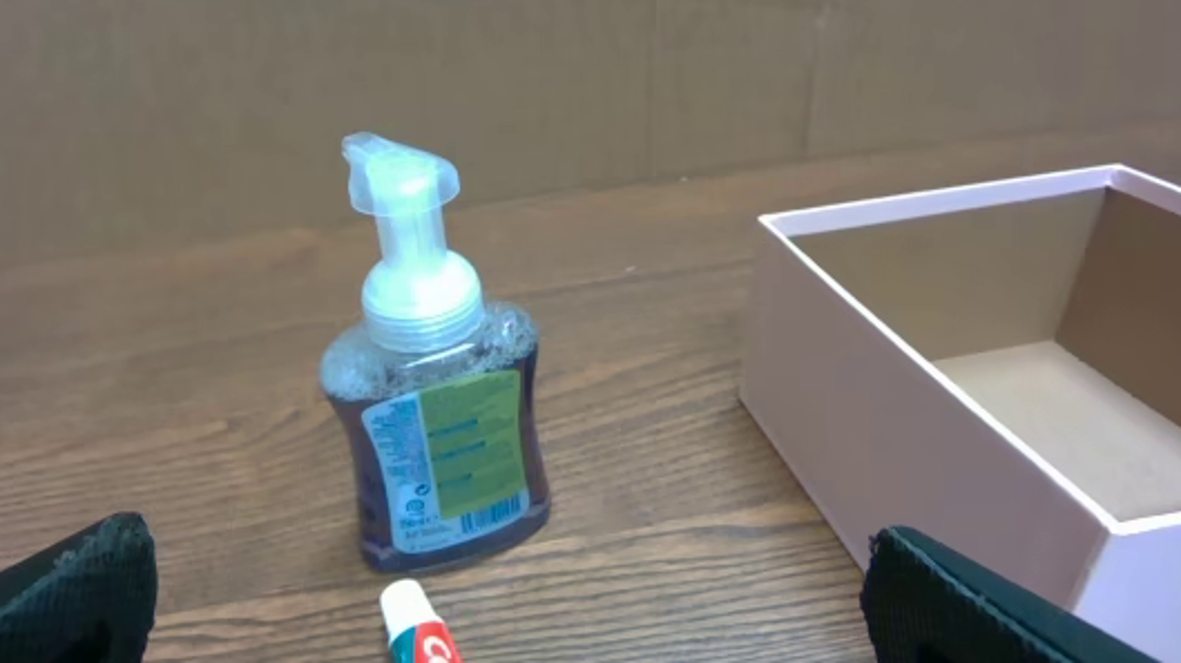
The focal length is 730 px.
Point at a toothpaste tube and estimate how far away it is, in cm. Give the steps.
Position in the image: (407, 615)
Opposite edges: (394, 656), (447, 632)
Apparent span = sqrt((447 - 394)^2 + (656 - 632)^2) = 58 px
Real span ≈ 2.0 cm
Distance from the camera = focal length * real span / apparent span = 730 * 2.0 / 58 = 25.2 cm
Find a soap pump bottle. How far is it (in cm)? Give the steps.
Position in the image: (427, 369)
Opposite edges: (325, 356), (537, 341)
Apparent span = sqrt((537 - 325)^2 + (356 - 341)^2) = 213 px
Real span ≈ 7.7 cm
Distance from the camera = focal length * real span / apparent span = 730 * 7.7 / 213 = 26.4 cm
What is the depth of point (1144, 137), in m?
0.643
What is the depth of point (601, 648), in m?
0.264
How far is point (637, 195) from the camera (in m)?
0.617
